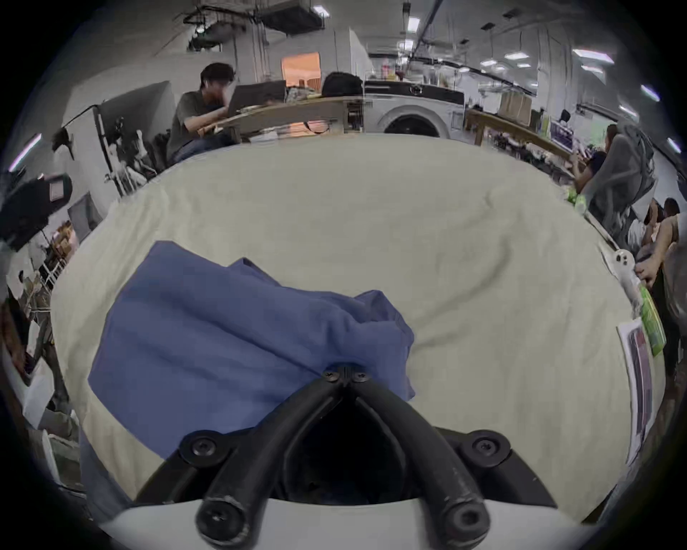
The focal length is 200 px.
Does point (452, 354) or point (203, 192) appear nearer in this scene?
point (452, 354)

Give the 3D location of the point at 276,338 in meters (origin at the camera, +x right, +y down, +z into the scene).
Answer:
(-0.037, 0.034, 0.104)

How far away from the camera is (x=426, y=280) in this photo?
0.536 feet

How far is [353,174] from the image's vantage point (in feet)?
1.06

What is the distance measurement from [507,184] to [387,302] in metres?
0.44

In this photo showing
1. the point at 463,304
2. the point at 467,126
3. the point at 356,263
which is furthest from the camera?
the point at 467,126

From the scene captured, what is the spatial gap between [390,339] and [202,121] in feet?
4.90

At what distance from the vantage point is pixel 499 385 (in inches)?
3.90

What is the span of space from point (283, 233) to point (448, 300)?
17.8 centimetres

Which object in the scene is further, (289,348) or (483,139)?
(483,139)

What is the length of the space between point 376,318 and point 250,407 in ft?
0.31

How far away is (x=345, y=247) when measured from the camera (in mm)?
193

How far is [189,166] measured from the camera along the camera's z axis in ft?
2.10

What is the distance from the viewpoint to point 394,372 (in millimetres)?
98

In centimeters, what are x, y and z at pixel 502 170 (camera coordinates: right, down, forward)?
(44.6, -29.4, 40.7)

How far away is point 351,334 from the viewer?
104 millimetres

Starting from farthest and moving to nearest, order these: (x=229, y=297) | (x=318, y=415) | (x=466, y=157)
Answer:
(x=466, y=157)
(x=229, y=297)
(x=318, y=415)

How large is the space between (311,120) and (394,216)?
1146 millimetres

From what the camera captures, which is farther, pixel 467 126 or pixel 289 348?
pixel 467 126

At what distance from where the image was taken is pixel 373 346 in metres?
0.10

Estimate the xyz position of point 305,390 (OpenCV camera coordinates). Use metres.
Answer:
(-0.016, 0.050, 0.078)

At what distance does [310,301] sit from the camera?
0.11 metres

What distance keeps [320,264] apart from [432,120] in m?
1.23
